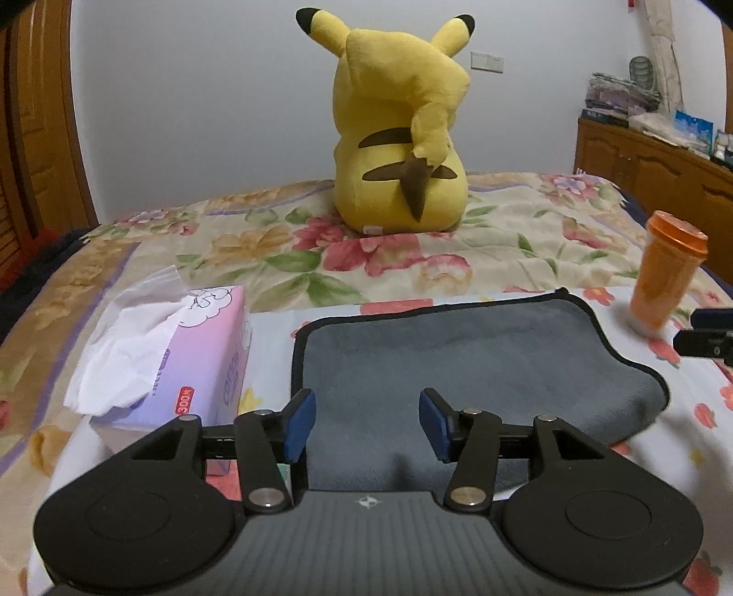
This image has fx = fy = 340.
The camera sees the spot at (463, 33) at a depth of 47 centimeters.
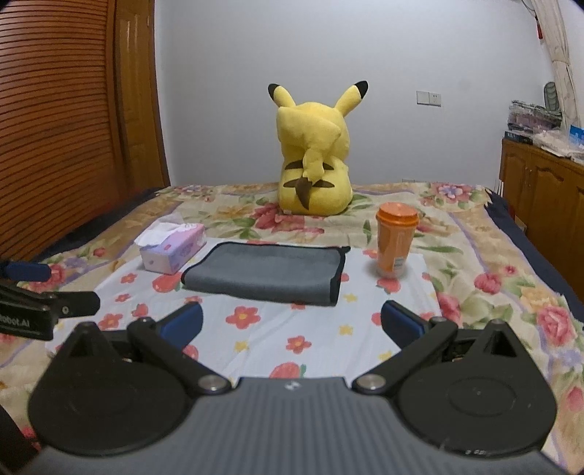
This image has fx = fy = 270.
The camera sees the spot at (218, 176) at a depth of 196 centimeters.
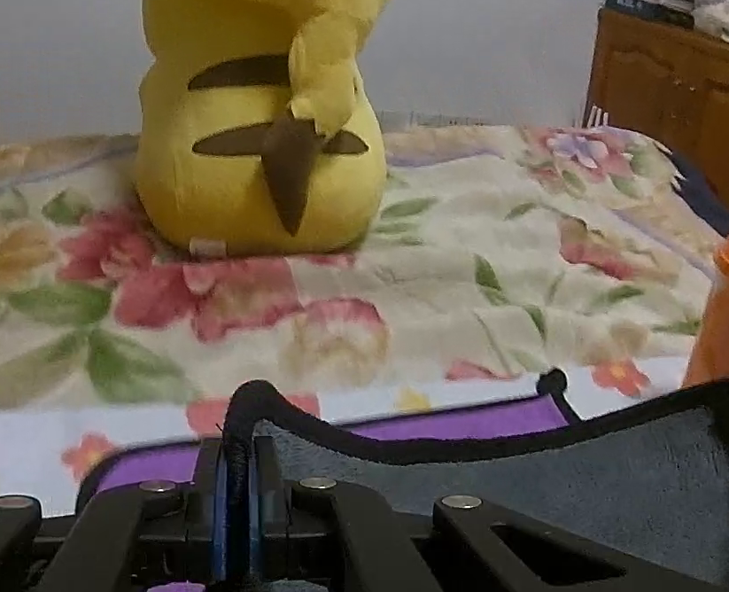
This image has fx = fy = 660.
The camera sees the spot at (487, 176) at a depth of 82 centimeters.
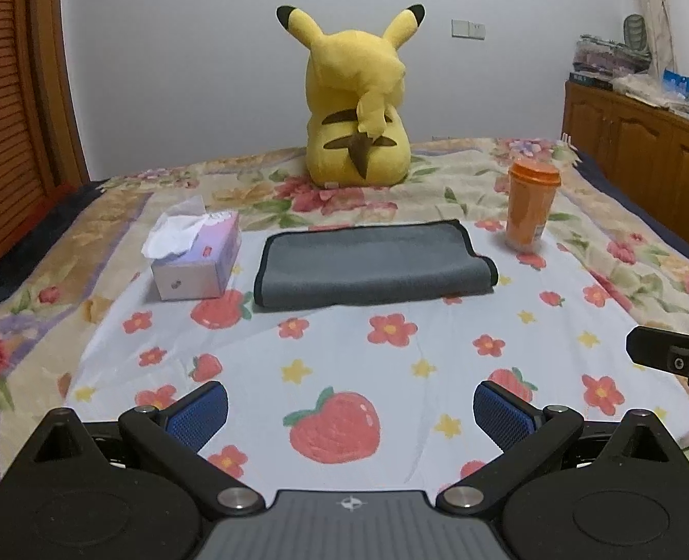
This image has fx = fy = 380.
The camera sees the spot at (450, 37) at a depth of 148 centimeters.
